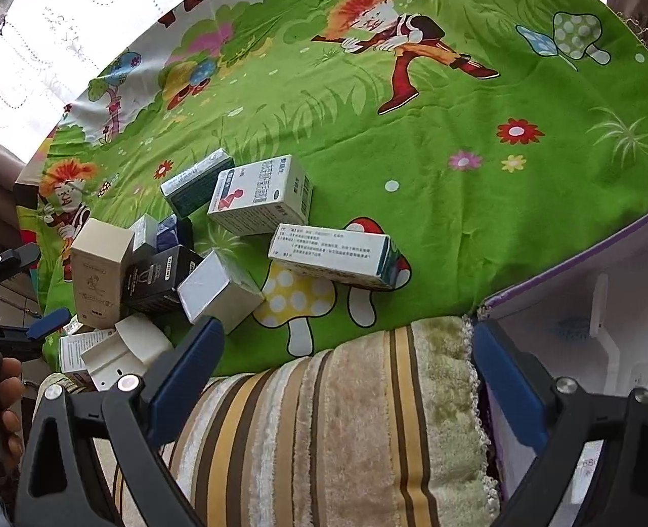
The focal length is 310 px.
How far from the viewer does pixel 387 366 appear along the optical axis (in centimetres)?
14.1

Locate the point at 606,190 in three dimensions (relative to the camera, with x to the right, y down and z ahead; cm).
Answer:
(18.7, -4.3, 13.8)

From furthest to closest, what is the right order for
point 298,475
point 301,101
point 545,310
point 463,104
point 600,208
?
point 301,101 → point 463,104 → point 545,310 → point 600,208 → point 298,475

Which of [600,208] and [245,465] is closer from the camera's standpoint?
[245,465]

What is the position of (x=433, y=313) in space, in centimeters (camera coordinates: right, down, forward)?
(6.3, 3.0, 17.2)

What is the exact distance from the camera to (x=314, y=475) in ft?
0.351

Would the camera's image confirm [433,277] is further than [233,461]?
Yes

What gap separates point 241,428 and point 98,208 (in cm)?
47.1

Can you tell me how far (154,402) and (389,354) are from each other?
11.1 cm

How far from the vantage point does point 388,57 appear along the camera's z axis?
0.266m

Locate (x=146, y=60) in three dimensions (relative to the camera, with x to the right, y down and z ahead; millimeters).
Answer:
(-363, -382, 444)

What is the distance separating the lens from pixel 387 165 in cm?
21.8

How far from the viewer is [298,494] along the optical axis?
0.102 meters

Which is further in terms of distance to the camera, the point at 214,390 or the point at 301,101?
the point at 301,101

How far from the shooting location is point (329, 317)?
198 millimetres

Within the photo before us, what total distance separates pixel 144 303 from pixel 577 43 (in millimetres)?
450

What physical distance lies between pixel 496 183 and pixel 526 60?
12.9cm

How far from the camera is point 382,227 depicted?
203mm

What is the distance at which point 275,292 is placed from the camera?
221mm

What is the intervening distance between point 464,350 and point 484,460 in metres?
0.063

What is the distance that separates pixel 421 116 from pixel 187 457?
0.923 feet

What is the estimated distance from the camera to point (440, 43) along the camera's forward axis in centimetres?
24.7

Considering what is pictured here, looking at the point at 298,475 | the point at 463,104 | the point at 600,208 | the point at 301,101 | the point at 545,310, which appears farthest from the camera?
the point at 301,101
